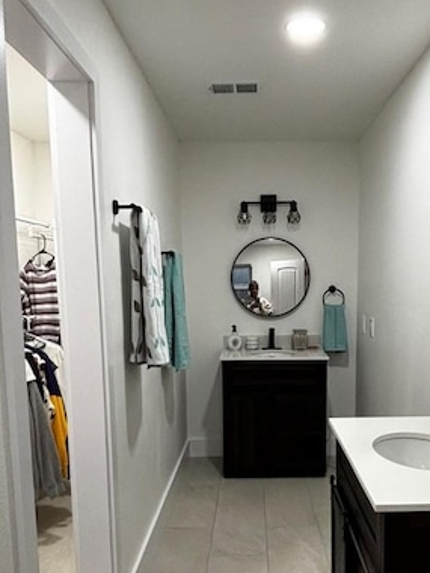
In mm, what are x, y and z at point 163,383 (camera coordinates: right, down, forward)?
(-308, 640, 3226)

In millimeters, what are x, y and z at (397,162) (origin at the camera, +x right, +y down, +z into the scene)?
(1056, -682, 2956)

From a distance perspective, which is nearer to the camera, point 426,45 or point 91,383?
point 91,383

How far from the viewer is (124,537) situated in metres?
2.07

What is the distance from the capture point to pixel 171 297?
10.2 ft

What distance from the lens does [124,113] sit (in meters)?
2.44

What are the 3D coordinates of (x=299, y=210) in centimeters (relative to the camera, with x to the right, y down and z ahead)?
(69, -56, 411)

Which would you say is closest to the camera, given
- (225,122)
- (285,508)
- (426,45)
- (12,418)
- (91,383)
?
(12,418)

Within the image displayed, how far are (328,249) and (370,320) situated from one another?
2.52ft

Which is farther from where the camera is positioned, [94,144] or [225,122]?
[225,122]

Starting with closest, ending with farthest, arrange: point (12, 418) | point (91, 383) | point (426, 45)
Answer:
point (12, 418), point (91, 383), point (426, 45)

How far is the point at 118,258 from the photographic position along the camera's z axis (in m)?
2.29

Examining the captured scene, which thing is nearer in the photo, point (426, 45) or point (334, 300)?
point (426, 45)

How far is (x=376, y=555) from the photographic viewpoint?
4.08 feet

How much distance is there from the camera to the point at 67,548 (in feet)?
9.29

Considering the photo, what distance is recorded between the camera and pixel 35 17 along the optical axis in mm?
1501

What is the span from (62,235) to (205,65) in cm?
128

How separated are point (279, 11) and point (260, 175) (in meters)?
1.97

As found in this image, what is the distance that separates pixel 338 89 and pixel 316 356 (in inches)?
68.6

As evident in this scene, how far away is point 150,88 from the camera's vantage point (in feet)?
9.94

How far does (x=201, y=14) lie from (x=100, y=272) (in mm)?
1121

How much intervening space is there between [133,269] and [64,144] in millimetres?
630

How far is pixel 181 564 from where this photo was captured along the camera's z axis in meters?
2.50
